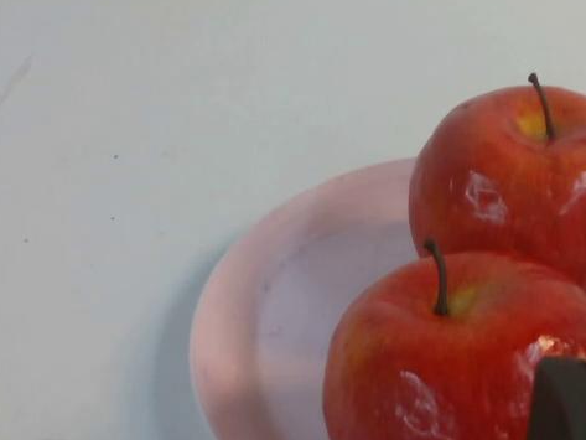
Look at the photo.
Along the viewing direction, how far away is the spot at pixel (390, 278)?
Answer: It's 208 millimetres away.
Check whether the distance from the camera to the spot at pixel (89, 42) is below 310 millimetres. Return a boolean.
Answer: False
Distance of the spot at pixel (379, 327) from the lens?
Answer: Depth: 187 millimetres.
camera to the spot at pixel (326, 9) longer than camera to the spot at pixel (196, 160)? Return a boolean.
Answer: True
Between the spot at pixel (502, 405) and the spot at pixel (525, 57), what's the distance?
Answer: Around 299 millimetres, point to point.
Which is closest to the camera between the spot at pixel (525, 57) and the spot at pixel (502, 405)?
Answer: The spot at pixel (502, 405), it seems.
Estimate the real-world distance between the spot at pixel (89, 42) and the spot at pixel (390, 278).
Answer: approx 336 millimetres
